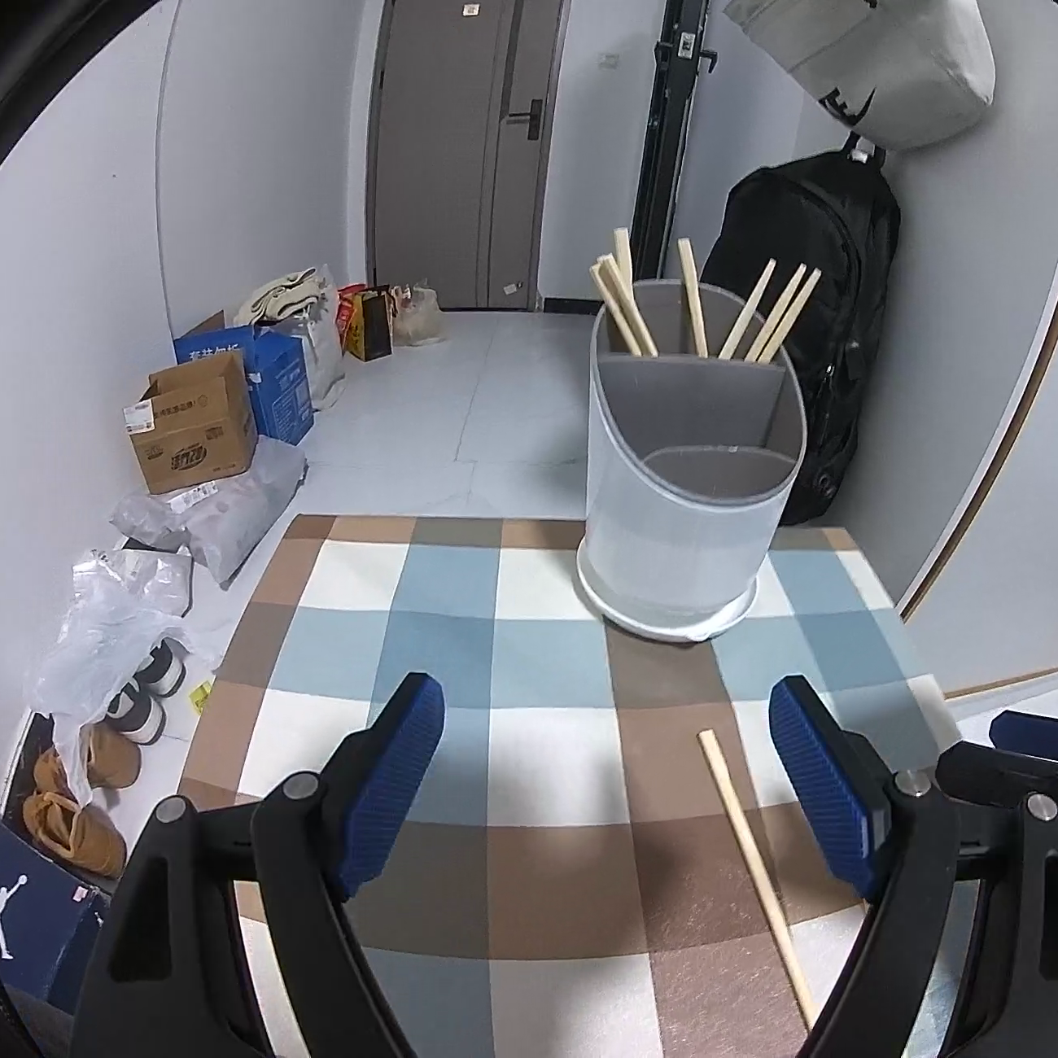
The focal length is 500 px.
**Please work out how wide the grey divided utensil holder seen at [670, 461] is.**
Just about 10.6 centimetres.

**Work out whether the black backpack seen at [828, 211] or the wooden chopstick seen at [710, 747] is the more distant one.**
The black backpack, by depth.

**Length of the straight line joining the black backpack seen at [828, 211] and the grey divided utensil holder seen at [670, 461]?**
Best guess: 33.3 centimetres.

